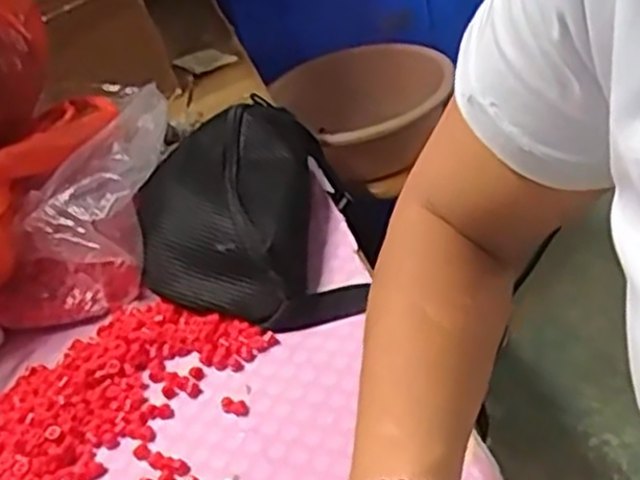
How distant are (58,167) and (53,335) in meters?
0.139

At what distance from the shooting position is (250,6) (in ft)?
5.107

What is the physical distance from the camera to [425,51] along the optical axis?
62.39 inches

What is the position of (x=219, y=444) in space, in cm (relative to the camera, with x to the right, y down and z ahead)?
(-6.4, 13.2, 52.6)

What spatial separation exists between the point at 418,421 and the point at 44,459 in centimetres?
30.2

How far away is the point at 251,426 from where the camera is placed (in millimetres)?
532

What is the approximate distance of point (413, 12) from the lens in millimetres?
1603

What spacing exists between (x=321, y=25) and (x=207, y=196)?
100.1 centimetres

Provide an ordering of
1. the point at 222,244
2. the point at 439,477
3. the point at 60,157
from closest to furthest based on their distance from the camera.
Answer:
1. the point at 439,477
2. the point at 222,244
3. the point at 60,157

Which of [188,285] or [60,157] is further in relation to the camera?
[60,157]

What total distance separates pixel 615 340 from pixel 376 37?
76.2cm

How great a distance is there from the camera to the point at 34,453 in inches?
21.28

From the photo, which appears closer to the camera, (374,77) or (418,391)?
(418,391)

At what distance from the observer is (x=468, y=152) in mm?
399

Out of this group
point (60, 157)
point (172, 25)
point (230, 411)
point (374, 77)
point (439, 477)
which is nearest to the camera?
point (439, 477)

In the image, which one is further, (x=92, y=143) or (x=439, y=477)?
(x=92, y=143)

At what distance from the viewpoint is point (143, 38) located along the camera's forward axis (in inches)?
39.01

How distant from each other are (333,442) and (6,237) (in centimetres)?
32.1

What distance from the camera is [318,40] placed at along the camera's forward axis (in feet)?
5.188

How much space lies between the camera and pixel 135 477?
522mm

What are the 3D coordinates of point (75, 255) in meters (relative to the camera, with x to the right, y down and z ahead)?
(-0.189, 0.012, 0.647)

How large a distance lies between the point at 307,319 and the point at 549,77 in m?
0.338

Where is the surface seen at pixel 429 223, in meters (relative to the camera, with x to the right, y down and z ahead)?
(0.055, -0.008, 0.400)
